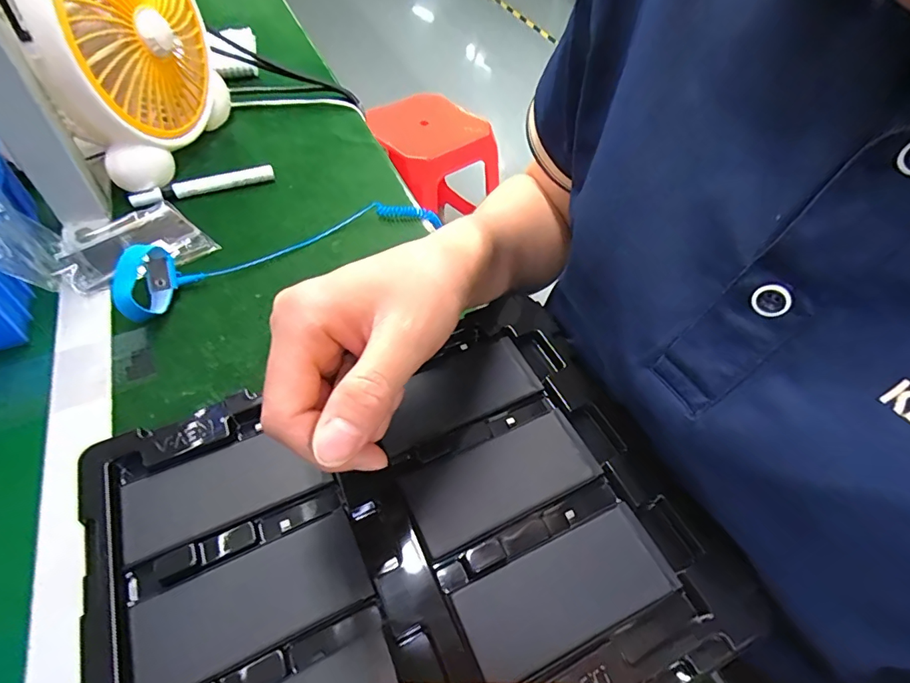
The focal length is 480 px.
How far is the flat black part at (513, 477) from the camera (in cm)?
25.3
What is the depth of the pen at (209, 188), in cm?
51.5
